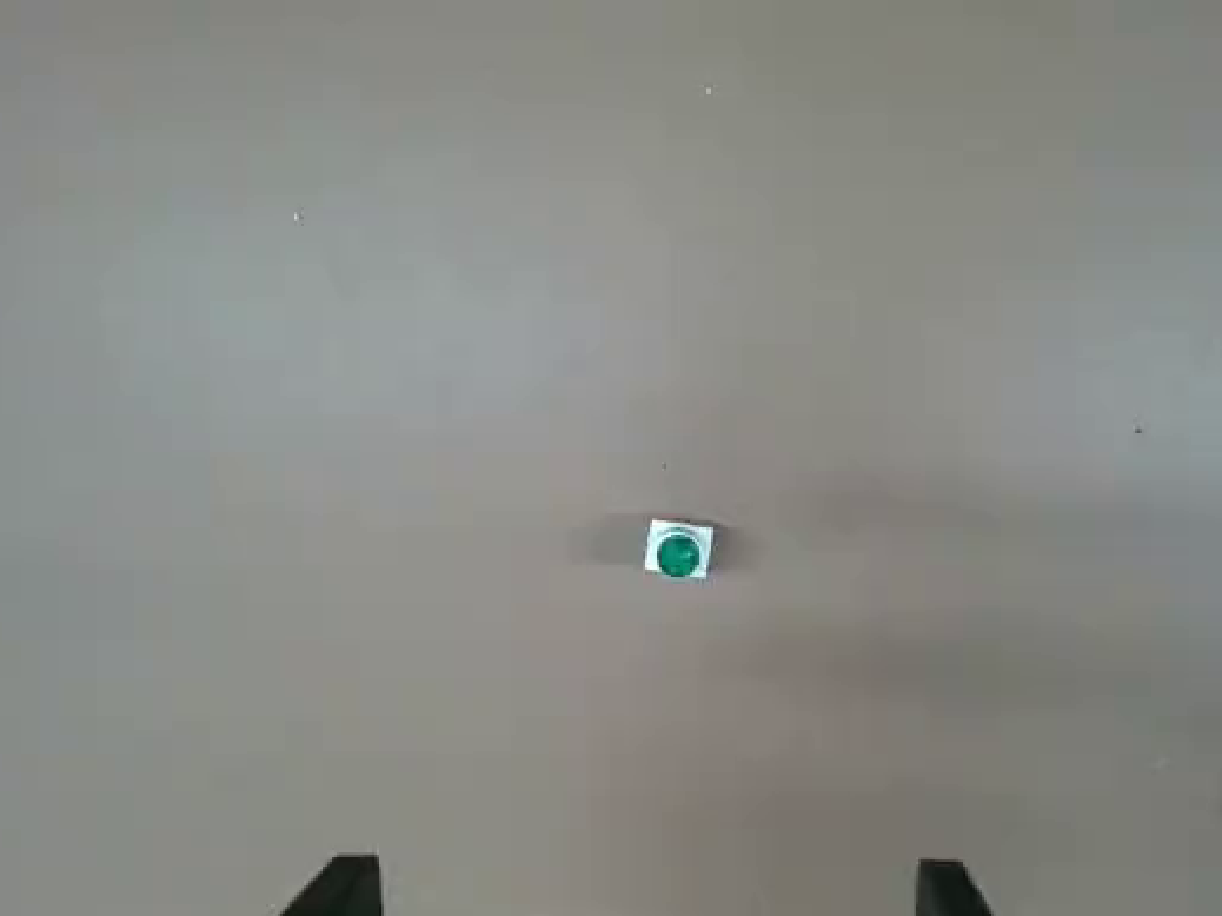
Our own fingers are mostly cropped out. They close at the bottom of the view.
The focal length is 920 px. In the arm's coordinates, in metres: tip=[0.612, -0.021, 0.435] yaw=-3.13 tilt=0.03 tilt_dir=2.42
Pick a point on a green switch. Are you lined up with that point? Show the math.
Green switch: pixel (679, 549)
Going straight down, the gripper lands at: (682, 574)
Offset right in the picture: about -0.003 m
Offset up in the picture: about 0.013 m
Picture right, in the arm's axes = (cos(yaw), sin(yaw)) = (cos(-3.13), sin(-3.13)) = (-1.000, -0.012)
Picture up, in the arm's axes = (-sin(yaw), cos(yaw)) = (0.012, -1.000)
Move = offset right * picture right + offset up * picture up = -0.003 * (-1.000, -0.012) + 0.013 * (0.012, -1.000) = (0.003, -0.013) m
New position = tip + move = (0.612, -0.021) + (0.003, -0.013) = (0.615, -0.034) m
Length of the move = sqrt(0.003^2 + (-0.013)^2) = 0.013 m
Lined up (within 0.02 m)? 0.013 < 0.02, so yes
